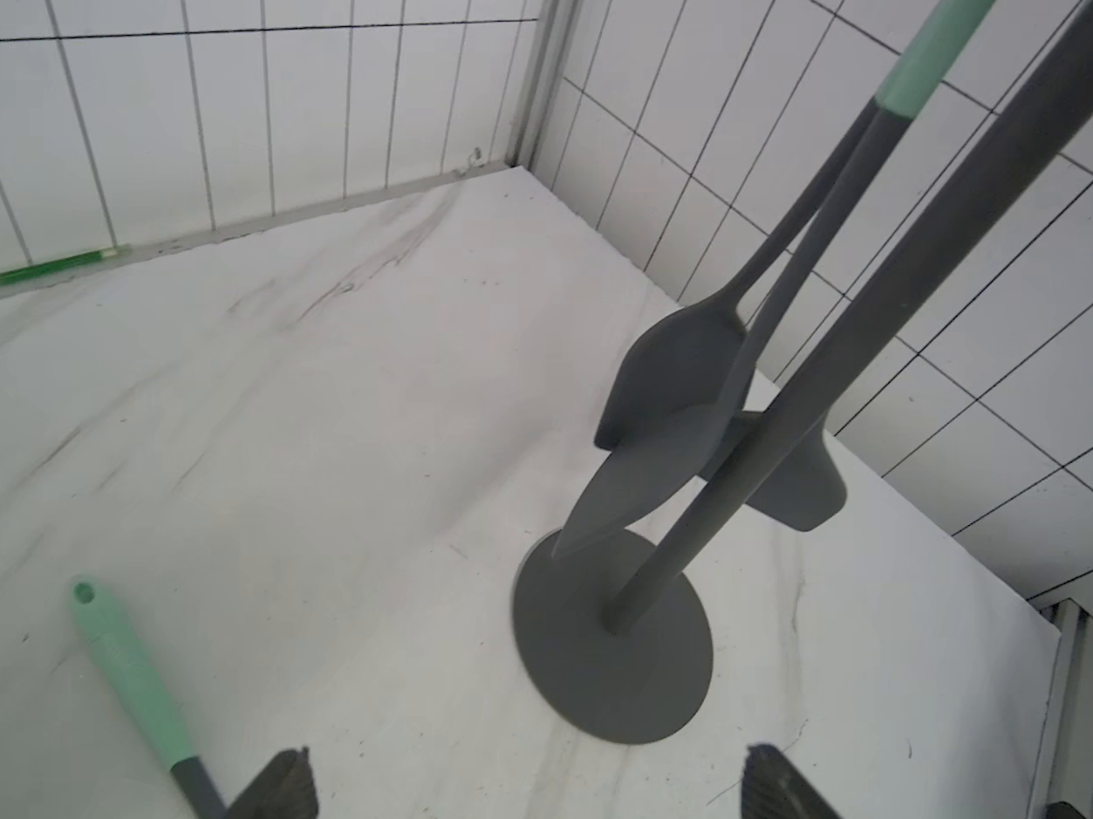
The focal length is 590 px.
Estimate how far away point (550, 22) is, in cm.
63.5
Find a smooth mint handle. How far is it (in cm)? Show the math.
Location: (98, 612)
Edges: (78, 577), (177, 761)
Size in the image = √((177 − 78)² + (761 − 577)²) = 209 px
Real size ≈ 10.4 cm
Distance = focal length × real size ÷ size in the image = 590 × 10.4 ÷ 209 = 29.4 cm
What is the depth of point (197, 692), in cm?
29.0
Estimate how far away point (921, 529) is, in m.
0.520
